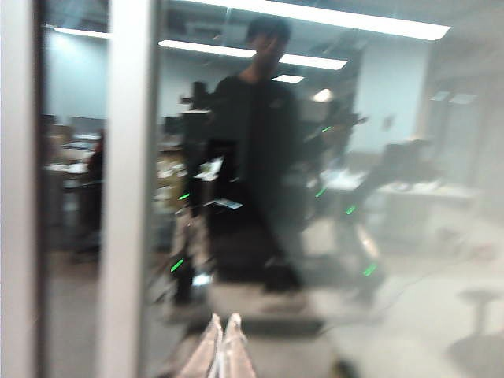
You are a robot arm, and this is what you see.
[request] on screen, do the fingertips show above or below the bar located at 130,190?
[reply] below
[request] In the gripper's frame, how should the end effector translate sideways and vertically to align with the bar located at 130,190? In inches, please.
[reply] 5.1 in left, then 4.2 in down
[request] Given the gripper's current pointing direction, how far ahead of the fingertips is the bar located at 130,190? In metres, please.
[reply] 0.268 m
